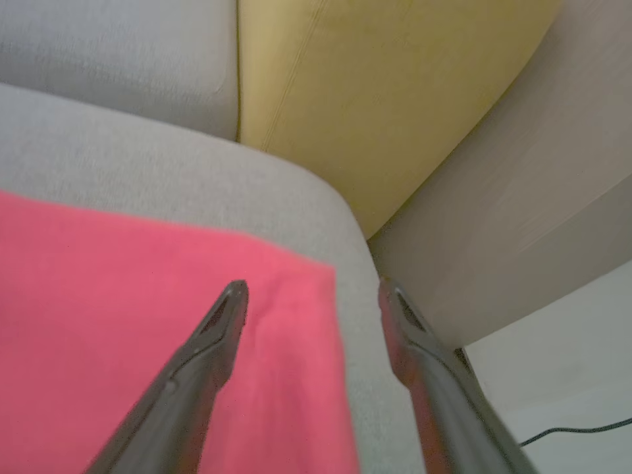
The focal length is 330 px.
Depth estimate for the spot at (493,155), please. A rough figure will do. Use a full sentence. Measured from the camera, the spot at (493,155) is 45 cm away.
What depth would a depth sensor at the camera report for the spot at (376,60)? A rough figure will do. Use a full sentence. The picture puts the spot at (376,60) at a depth of 38 cm.
Check whether the distance from the camera to the spot at (517,96) exceeds 97 cm. Write 1 for yes and 0 for no. 0
Depth estimate for the spot at (332,99), please. A rough figure will do. Use a full sentence. From the viewpoint of this photo, the spot at (332,99) is 41 cm away.
